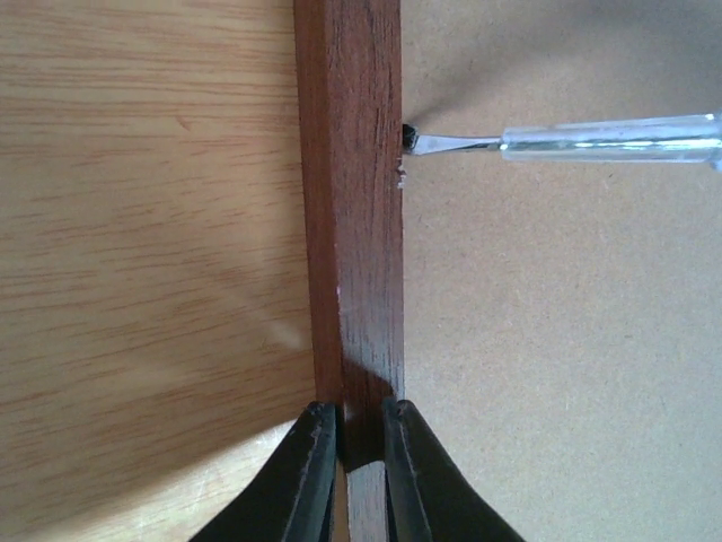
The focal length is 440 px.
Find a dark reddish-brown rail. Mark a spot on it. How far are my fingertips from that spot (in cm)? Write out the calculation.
Where the fingertips would meet: at (360, 424), depth ≈ 9.5 cm
Dark reddish-brown rail: at (346, 38), depth ≈ 7.7 cm
Ahead = object depth - fingertip depth = 7.7 - 9.5 = -1.8 cm
Right of the fingertips ≈ -0.2 cm
Down from the fingertips ≈ -7.4 cm
Distance = √(ahead² + right² + down²) = √((-1.8)² + (-0.2)² + (-7.4)²) = 7.6 cm
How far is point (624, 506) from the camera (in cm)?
16.3
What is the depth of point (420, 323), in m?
0.106
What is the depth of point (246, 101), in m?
0.081
